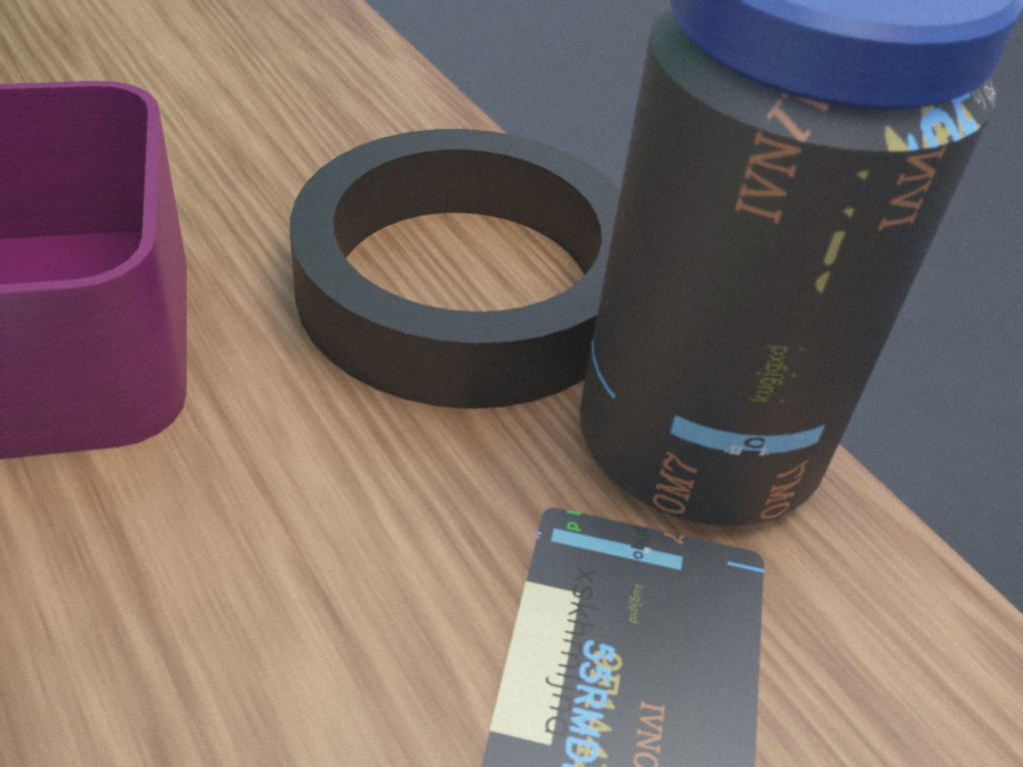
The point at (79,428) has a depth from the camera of 24.8 cm.
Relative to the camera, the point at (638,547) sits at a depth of 24.6 cm.
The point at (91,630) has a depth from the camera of 21.9 cm.
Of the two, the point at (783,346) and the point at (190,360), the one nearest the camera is the point at (783,346).
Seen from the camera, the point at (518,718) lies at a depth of 21.2 cm.
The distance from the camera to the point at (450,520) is 24.8 cm.
